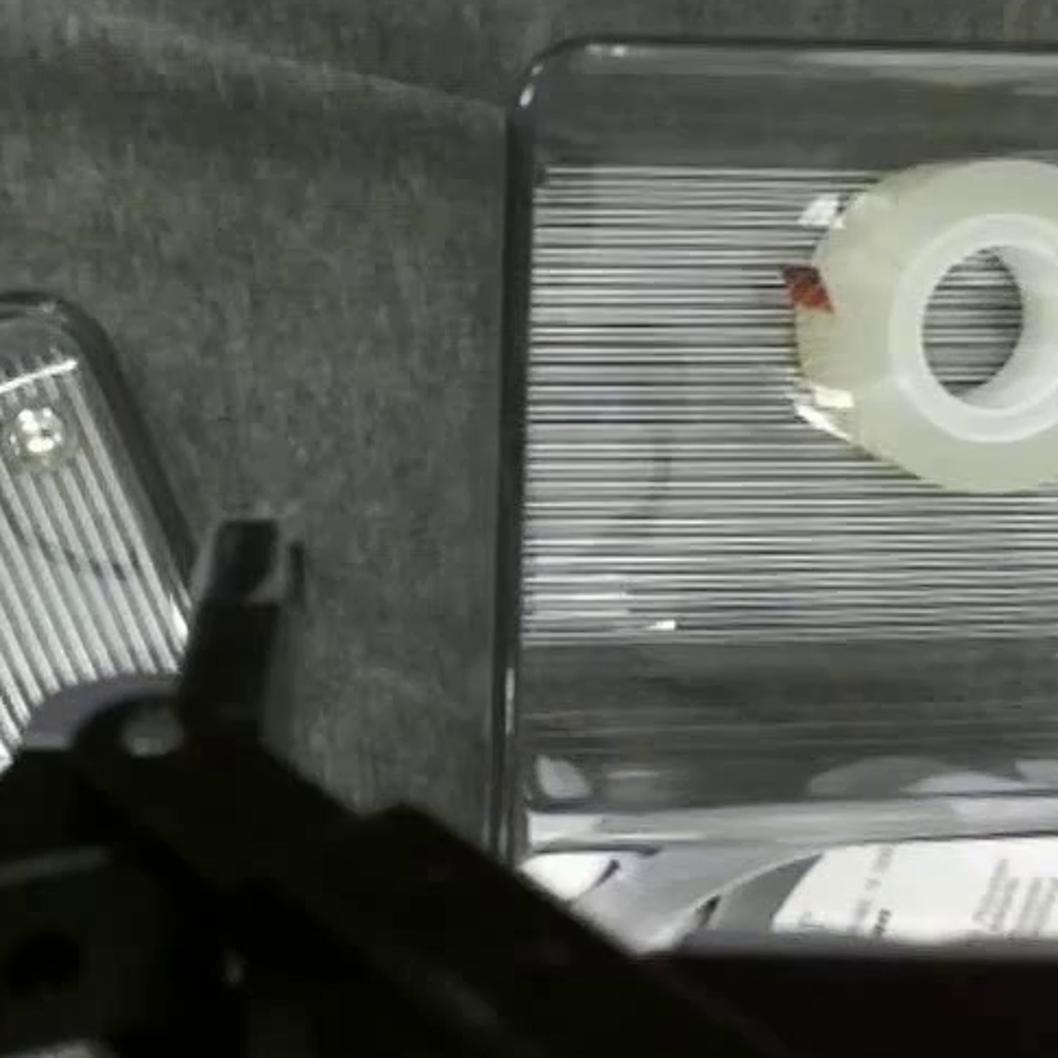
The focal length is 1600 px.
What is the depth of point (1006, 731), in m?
0.294
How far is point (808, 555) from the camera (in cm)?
28.8
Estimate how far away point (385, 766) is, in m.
0.289
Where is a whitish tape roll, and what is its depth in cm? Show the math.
Position in the image: (1002, 435)
Edge pixels: (978, 162), (978, 491)
Size in the image = 491 - 162 = 329 px
Physical size ≈ 5.5 cm
Depth = focal length * physical size / size in the image = 1600 * 5.5 / 329 = 26.7 cm
